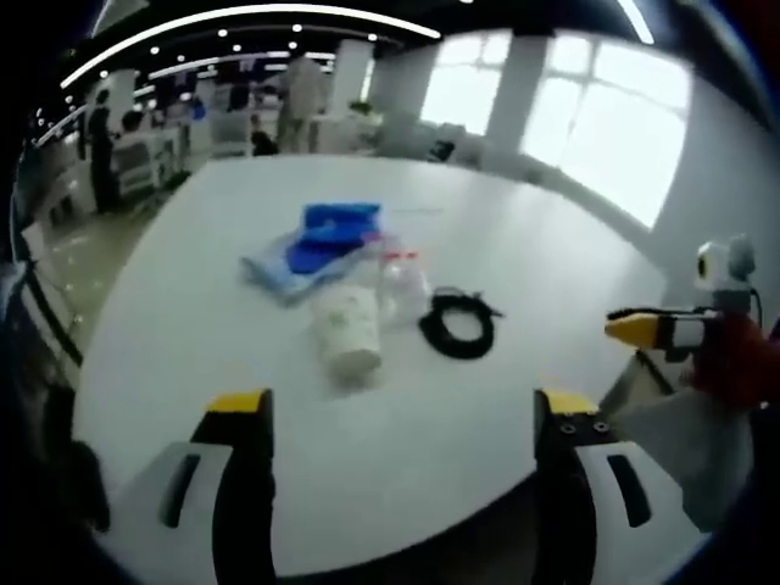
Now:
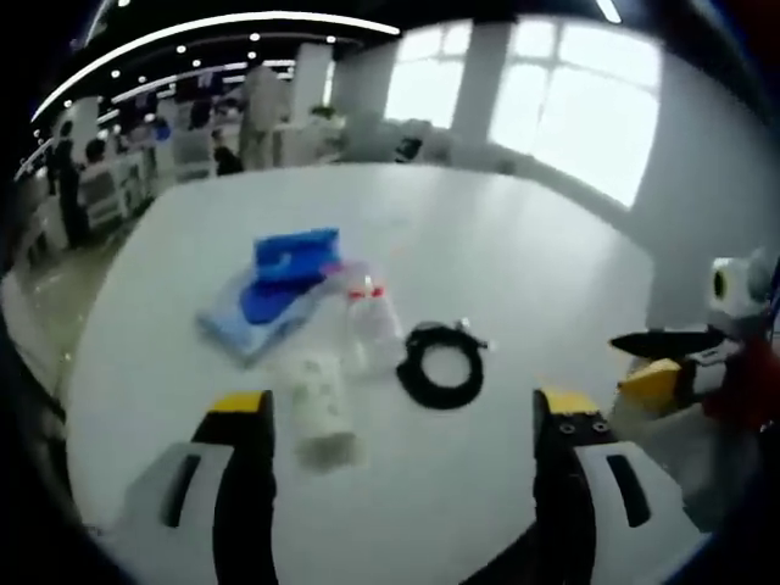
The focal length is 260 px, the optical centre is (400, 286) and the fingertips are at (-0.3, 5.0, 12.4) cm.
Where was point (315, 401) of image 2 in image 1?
[353, 326]
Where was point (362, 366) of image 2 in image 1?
[390, 315]
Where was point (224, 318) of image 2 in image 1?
[271, 266]
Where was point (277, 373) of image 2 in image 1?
[315, 311]
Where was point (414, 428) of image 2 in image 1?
[432, 370]
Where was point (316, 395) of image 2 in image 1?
[354, 322]
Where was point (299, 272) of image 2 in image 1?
[341, 237]
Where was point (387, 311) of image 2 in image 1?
[417, 271]
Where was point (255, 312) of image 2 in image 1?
[299, 265]
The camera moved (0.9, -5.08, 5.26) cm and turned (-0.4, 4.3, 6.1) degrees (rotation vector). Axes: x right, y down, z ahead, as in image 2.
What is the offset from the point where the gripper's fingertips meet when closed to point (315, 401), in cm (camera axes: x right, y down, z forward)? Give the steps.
Same point in image 1: (353, 326)
Lens distortion: too large to triangulate
Depth ≈ 18.0 cm
Right of the camera ≈ -6.6 cm
Down from the camera ≈ 8.9 cm
Offset = (right, down, depth) - fingertips = (-6.6, 8.9, 18.0) - (-0.3, 5.0, 12.4) = (-6.3, 3.9, 5.6) cm
Would closing now pinch that exact spot? no
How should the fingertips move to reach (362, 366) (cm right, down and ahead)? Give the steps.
Same point in image 1: (390, 315)
Lens distortion: small
Without the rotation = (390, 315) rotated by (0.4, -4.3, -6.1) degrees = (373, 315)
Parallax in y = 315 - 366 = -51 px
Pixels from centre = 315 - 286 = 29 px
Depth = (focal length · move down - pixels from centre · move ahead) / parallax = (260 · (-5.08) - 29 · 5.26) / (-51) = (-1320.8 - 152.54) / (-51) = -1473.34 / (-51) = 28.9 cm
Right of the camera ≈ -4.4 cm
Down from the camera ≈ 9.2 cm
Offset = (right, down, depth) - fingertips = (-4.4, 9.2, 28.9) - (-0.3, 5.0, 12.4) = (-4.1, 4.2, 16.5) cm
Would closing now pinch that exact spot? no
